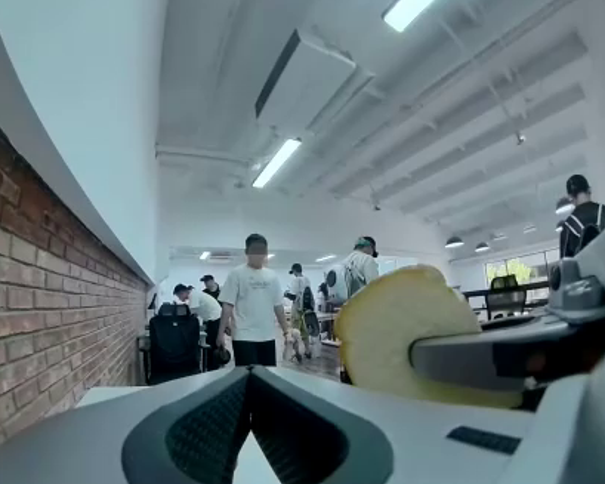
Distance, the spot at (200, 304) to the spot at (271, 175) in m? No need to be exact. Estimated: 2.1 m.
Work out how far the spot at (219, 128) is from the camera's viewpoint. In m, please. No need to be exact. Close to 2.4 m.
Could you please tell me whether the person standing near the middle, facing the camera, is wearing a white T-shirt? Yes, that person is wearing a white T-shirt.
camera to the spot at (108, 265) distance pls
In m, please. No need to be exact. Approximately 1.0 m.
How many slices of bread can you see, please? There is one slice of bread.
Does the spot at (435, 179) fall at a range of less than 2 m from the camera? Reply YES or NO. NO
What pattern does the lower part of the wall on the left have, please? Rows of reddish-brown bricks
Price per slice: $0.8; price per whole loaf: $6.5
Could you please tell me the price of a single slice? A single slice costs $0.8.
